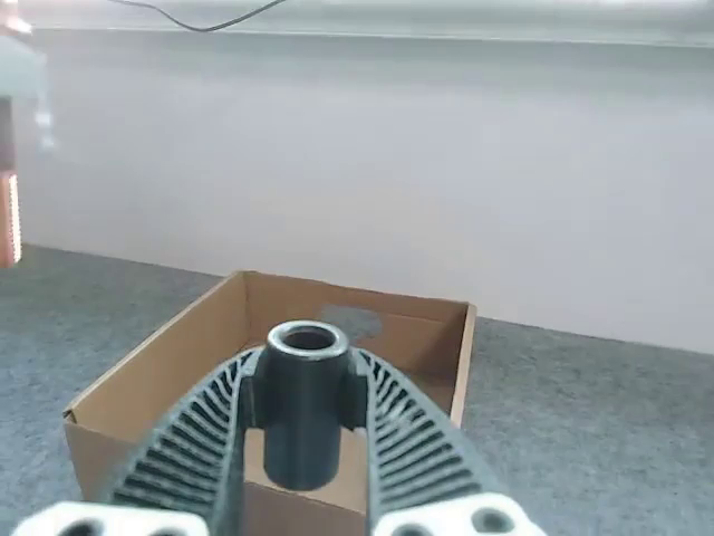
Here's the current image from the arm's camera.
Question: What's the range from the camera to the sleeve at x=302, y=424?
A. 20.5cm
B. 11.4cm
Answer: B

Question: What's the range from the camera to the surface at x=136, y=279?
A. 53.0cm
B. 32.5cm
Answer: A

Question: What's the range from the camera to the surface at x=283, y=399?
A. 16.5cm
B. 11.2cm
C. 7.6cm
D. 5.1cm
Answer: B

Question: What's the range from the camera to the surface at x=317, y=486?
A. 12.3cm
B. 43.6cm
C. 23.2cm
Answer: A

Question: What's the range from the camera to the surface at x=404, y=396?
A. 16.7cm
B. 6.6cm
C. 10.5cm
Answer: C

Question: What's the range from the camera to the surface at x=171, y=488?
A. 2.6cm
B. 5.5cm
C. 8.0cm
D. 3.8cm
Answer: C

